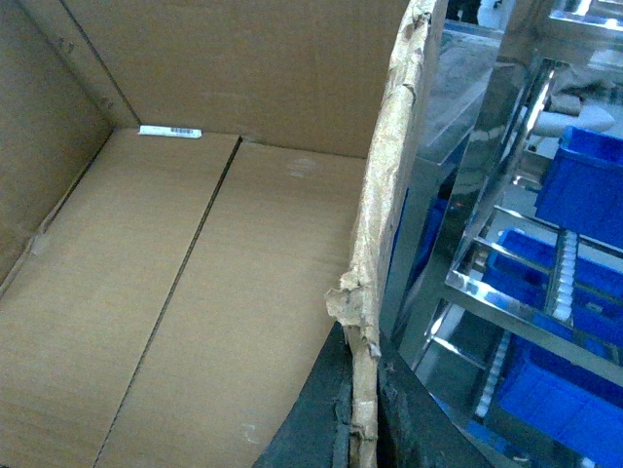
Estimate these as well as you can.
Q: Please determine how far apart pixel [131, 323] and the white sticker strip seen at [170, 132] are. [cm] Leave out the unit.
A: 19.1
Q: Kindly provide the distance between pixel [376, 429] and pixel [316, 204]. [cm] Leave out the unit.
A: 26.3
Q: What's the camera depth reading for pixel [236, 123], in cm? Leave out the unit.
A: 35.1
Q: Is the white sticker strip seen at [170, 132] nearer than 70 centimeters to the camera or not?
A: yes
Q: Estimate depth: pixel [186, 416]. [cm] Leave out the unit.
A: 25.3
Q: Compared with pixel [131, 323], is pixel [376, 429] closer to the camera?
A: yes
